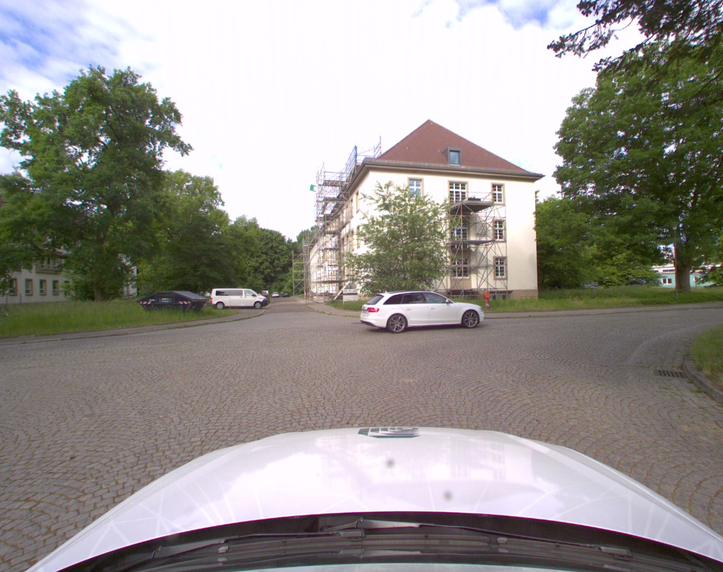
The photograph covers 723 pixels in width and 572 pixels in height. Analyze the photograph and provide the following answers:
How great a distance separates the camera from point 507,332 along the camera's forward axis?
11690 millimetres

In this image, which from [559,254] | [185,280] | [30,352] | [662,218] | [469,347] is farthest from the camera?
[185,280]

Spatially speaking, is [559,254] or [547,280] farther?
[547,280]

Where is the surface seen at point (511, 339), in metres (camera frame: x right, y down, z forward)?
(4.25, 1.49, 10.14)

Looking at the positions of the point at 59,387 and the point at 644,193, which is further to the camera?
the point at 644,193

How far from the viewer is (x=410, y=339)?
11.0 m

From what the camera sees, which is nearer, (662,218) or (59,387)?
(59,387)

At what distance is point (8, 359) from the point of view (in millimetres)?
9682

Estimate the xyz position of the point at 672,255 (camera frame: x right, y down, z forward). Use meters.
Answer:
(23.44, -2.29, 26.32)

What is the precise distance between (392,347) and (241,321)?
12553mm

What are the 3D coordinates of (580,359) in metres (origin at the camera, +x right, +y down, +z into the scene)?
(4.55, 1.50, 7.35)

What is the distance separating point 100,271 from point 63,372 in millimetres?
31007

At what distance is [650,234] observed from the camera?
21489 millimetres

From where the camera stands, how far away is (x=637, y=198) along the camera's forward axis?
23.5 m

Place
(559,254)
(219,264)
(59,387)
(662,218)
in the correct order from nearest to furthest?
(59,387), (662,218), (559,254), (219,264)

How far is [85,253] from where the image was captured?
32.4 metres

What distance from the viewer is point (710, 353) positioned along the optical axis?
6769 millimetres

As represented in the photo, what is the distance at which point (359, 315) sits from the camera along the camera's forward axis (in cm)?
1239

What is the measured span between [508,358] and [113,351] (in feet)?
32.6

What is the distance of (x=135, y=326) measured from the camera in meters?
18.6

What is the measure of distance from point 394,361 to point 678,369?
5.41m

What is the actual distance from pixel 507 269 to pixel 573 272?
1560cm

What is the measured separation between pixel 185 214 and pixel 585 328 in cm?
5606
